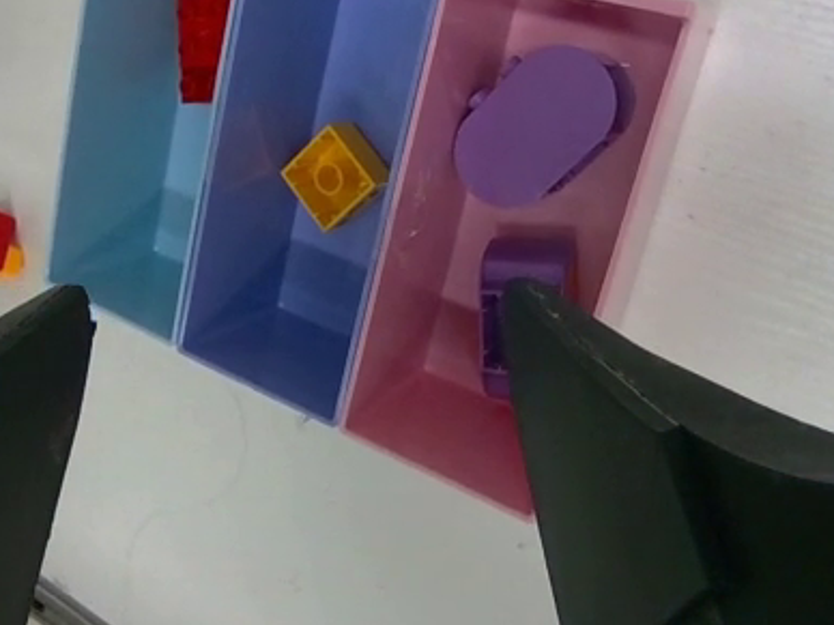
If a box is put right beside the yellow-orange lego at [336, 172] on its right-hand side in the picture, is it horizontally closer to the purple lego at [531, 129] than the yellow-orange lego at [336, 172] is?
Yes

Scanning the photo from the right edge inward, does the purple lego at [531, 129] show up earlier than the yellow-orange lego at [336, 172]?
Yes

